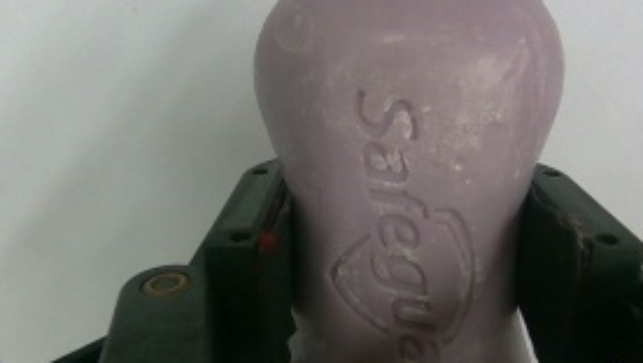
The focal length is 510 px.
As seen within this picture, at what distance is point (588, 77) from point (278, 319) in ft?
0.450

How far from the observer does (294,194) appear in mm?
78

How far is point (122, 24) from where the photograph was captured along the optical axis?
175 millimetres

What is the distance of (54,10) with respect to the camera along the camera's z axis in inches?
6.99

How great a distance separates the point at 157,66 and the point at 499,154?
0.138 metres

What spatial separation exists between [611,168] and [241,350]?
0.463ft

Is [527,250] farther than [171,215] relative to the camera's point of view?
No

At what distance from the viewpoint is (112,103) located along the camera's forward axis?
0.177 meters

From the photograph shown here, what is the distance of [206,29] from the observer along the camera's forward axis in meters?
0.172

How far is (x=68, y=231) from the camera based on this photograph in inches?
7.14

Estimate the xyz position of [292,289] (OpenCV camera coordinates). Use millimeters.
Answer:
(-5, 17, 81)

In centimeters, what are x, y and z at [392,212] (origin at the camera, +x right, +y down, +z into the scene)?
(1.0, 0.4, 6.9)

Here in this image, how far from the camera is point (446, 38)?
0.066 m

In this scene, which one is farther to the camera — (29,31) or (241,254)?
(29,31)

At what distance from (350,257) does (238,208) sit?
0.79 inches

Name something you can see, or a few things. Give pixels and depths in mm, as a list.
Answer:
- pale purple soap bar (408,219): 69 mm

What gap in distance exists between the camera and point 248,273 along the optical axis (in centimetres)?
6.9
